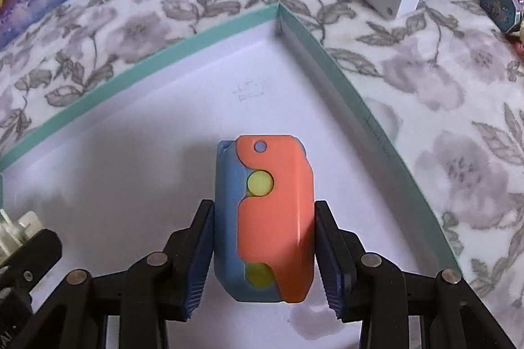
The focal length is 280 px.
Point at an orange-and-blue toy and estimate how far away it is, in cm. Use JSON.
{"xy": [264, 175], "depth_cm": 10.7}
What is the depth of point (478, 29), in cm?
19.2
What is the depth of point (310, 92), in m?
0.182
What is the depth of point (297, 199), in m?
0.103
